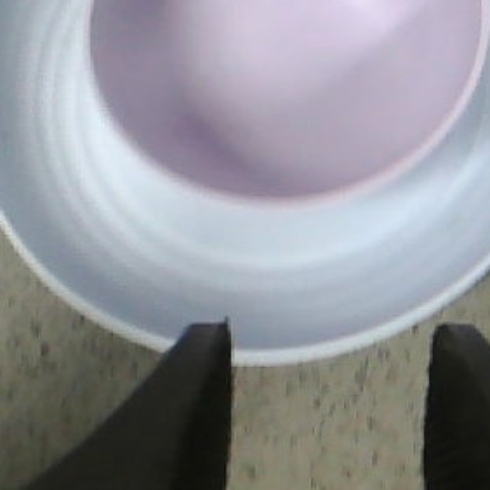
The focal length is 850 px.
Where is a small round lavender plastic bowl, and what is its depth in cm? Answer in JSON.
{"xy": [291, 9], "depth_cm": 33.0}
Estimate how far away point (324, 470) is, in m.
0.284
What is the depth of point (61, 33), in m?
0.331
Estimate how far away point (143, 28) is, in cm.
30.0
